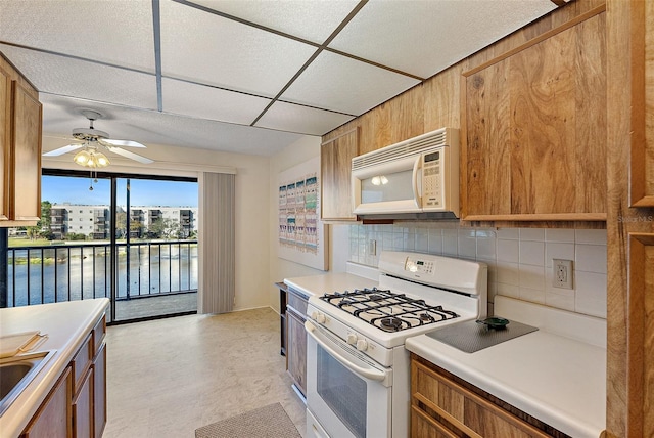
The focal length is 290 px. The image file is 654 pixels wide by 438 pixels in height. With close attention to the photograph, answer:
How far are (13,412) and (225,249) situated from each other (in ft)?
11.6

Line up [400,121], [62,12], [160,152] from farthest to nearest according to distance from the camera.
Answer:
[160,152], [400,121], [62,12]

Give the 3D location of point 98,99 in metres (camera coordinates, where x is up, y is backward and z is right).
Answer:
(0.77, -1.88, -1.47)

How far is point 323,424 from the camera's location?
1.70 meters

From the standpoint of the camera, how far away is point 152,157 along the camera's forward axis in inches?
157

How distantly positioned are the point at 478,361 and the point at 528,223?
1.80 ft

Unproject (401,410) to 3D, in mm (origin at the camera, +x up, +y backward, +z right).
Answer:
(-814, -1240, 315)

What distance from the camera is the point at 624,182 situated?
66 centimetres

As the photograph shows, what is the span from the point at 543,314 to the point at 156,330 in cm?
409

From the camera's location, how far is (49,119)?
2854 millimetres

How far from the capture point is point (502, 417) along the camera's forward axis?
92 centimetres

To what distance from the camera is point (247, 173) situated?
15.1 feet

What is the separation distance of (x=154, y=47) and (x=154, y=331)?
3.54 meters

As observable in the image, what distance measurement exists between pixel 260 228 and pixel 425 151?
12.0 feet

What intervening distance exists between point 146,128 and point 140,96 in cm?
163

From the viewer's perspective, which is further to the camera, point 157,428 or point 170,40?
point 157,428

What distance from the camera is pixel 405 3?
104cm

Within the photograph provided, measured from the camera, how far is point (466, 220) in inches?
52.5

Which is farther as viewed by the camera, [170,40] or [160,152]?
[160,152]

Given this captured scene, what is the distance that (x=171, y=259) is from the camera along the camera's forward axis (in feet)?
16.0

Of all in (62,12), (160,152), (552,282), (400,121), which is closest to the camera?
(62,12)

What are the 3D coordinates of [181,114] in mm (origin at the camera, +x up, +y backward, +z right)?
(773, -2154, -1074)

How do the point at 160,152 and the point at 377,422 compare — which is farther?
the point at 160,152
